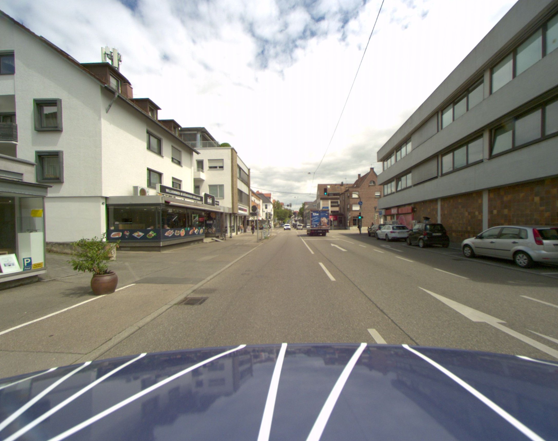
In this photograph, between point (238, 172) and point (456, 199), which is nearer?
point (456, 199)

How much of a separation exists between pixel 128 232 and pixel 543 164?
20057mm

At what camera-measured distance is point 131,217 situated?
21811 millimetres

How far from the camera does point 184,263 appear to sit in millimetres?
10132

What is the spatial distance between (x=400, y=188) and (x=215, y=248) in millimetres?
24299

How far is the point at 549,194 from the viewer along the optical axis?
10.2 metres

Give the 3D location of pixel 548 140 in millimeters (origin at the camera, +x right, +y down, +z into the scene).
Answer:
(12171, -3597, 10363)

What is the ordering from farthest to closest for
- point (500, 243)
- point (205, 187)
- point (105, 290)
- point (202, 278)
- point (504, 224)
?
1. point (205, 187)
2. point (504, 224)
3. point (500, 243)
4. point (202, 278)
5. point (105, 290)

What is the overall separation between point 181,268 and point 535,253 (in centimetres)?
1202

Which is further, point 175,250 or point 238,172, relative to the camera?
point 238,172

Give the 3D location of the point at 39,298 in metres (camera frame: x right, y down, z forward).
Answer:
(-5.35, 1.75, 5.36)

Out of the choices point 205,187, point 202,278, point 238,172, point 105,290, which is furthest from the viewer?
point 238,172

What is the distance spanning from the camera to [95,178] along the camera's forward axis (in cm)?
1258

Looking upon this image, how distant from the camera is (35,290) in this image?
19.4 ft

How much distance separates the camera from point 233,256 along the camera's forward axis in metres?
12.3

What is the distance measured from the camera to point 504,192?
499 inches

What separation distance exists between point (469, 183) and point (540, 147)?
4642 mm

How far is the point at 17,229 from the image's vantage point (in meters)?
6.22

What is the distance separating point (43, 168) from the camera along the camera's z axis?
12.9 m

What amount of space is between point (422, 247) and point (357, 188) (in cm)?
4263

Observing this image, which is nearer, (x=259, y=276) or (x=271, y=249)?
(x=259, y=276)

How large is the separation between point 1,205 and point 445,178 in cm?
2282

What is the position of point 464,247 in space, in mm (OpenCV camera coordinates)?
(8258, 1180, 10185)
